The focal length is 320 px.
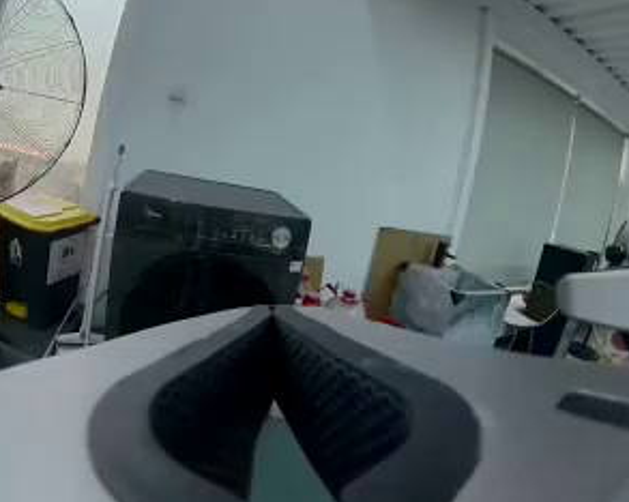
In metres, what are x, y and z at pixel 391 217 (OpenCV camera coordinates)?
(0.493, -0.199, 2.077)

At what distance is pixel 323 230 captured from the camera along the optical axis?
1.919 meters

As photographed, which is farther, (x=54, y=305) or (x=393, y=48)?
(x=393, y=48)

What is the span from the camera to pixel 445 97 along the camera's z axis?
1945 mm

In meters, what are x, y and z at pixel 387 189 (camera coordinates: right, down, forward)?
(0.457, -0.364, 1.992)

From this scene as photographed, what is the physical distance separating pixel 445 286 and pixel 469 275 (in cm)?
49.7

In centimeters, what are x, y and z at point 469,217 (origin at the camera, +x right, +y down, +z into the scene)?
(120.7, -21.4, 247.9)

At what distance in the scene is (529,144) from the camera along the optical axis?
2584mm

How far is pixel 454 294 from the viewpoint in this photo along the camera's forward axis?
1.770 metres

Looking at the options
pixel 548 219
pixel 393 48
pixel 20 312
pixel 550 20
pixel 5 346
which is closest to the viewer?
pixel 5 346

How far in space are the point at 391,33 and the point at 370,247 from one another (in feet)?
4.401

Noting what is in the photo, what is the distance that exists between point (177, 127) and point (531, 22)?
108.19 inches

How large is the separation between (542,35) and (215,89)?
2.613 m

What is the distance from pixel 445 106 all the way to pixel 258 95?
1273 mm

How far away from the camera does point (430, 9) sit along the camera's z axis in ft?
5.539

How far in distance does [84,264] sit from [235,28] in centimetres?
144.2

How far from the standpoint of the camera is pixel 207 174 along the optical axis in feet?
5.115

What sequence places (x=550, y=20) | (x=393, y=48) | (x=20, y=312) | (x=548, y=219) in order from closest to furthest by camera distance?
(x=20, y=312), (x=393, y=48), (x=550, y=20), (x=548, y=219)

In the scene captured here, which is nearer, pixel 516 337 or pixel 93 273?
pixel 93 273

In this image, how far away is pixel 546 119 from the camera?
8.575 ft

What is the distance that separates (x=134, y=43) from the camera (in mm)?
1188

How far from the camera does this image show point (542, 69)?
7.716 feet

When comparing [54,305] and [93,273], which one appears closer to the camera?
[93,273]
